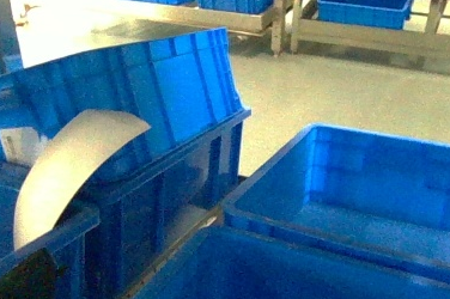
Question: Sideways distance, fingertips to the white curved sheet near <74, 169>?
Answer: 0.160 meters left

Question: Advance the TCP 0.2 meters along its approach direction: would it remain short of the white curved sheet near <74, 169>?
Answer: Yes

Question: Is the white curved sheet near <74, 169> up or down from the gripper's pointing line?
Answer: Down

